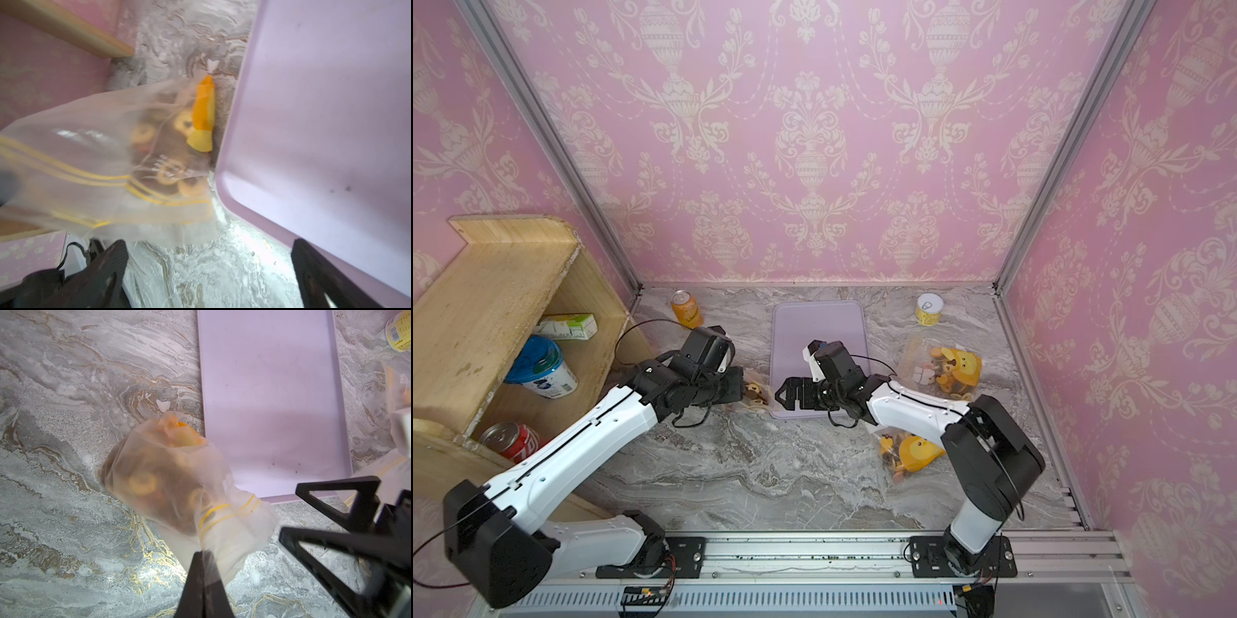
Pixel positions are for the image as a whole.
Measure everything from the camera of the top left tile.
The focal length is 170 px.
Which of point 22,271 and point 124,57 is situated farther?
point 22,271

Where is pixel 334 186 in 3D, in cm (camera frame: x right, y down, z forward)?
(10.3, 2.4, 13.8)

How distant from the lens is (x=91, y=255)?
1.351 feet

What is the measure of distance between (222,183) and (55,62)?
0.53m

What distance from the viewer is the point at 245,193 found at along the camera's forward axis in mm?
187

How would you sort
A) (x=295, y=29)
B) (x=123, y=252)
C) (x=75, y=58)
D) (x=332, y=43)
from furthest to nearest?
(x=75, y=58), (x=295, y=29), (x=332, y=43), (x=123, y=252)

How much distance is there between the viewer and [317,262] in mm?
79

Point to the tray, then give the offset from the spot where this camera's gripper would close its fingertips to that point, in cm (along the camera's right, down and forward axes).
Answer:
[347,120], offset (11.1, -7.4, 4.0)

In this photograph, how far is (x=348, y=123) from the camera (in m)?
0.14

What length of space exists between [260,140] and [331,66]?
83mm

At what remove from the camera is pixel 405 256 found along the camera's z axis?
4.40 inches

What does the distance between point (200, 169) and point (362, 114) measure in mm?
153

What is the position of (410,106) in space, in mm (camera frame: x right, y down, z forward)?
(138, -30, 115)

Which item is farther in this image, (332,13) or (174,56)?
(174,56)

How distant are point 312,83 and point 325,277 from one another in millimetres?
141

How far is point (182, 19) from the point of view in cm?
28.5

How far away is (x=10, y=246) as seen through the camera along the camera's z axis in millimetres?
501

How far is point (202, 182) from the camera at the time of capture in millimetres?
209
